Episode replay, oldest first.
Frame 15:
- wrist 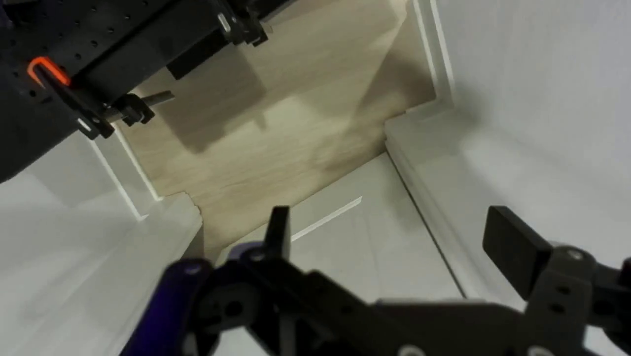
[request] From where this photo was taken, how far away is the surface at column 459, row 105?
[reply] 1.17 metres.
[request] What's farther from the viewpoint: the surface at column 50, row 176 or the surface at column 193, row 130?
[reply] The surface at column 193, row 130.
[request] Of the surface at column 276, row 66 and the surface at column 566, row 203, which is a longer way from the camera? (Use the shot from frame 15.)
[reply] The surface at column 276, row 66.
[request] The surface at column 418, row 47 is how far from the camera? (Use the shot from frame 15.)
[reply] 1.24 metres.
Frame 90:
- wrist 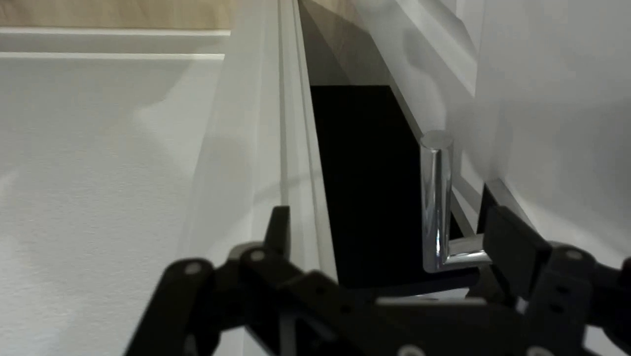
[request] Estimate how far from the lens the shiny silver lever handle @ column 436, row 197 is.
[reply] 0.22 metres.
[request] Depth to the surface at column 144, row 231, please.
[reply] 0.52 metres.
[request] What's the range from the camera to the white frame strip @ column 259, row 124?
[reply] 0.47 metres.
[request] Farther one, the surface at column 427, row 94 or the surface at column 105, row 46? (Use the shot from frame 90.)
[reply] The surface at column 105, row 46.
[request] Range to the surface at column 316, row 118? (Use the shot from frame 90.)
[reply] 1.11 metres.
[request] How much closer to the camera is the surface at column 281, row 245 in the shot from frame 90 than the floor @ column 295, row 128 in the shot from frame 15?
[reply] 1.21 metres.
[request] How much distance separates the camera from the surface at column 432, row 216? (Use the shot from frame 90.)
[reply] 0.23 metres.
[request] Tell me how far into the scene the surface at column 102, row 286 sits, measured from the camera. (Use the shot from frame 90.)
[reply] 0.45 metres.
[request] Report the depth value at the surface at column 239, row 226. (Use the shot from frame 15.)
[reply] 1.50 metres.
